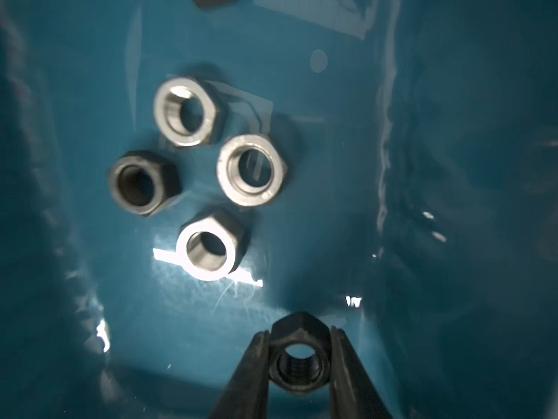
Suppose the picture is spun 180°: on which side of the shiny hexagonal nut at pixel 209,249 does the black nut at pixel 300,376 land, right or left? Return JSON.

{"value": "left"}

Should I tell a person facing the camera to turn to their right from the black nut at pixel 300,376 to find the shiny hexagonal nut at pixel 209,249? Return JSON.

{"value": "yes"}

